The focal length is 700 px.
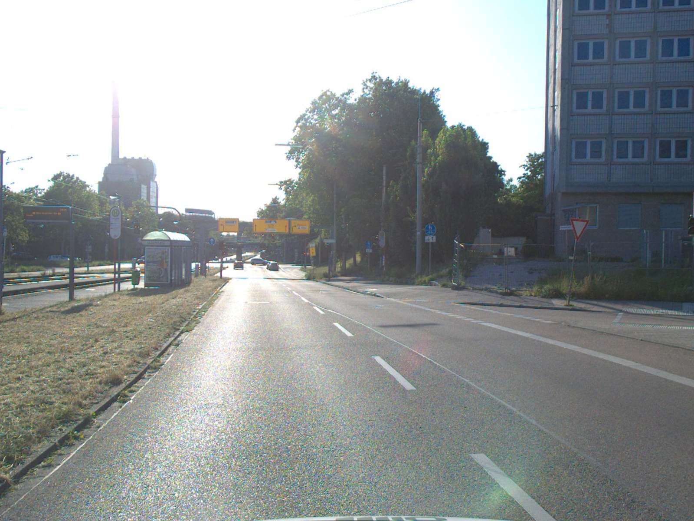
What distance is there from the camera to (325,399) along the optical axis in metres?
7.72

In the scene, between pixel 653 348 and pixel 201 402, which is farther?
pixel 653 348

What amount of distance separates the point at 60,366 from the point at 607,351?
27.0 ft

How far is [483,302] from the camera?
25288 millimetres

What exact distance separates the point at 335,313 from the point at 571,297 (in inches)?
418

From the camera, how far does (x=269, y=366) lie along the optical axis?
1016 centimetres

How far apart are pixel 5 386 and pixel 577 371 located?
720 centimetres

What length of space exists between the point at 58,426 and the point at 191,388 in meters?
2.37

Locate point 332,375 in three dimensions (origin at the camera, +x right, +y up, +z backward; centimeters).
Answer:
(-19, -146, -928)

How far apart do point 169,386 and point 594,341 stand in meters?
7.64

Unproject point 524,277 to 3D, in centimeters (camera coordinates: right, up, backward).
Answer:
(860, -79, -3388)

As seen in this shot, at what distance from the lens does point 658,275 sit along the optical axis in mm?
26905

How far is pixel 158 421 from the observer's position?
22.3 ft

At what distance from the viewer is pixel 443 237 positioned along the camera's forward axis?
42.6 metres

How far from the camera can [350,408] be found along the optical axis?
730cm

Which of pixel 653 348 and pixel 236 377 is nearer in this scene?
pixel 236 377

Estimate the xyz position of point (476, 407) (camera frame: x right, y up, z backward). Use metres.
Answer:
(1.34, -1.44, -7.23)

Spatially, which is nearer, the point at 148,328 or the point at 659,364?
the point at 659,364

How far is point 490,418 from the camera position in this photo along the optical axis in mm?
6701

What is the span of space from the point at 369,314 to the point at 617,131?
2679cm

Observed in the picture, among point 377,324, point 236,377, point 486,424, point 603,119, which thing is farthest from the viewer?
point 603,119

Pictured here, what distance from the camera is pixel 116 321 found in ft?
55.1

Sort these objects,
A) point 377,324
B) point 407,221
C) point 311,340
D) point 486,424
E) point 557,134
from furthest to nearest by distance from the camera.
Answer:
point 407,221
point 557,134
point 377,324
point 311,340
point 486,424
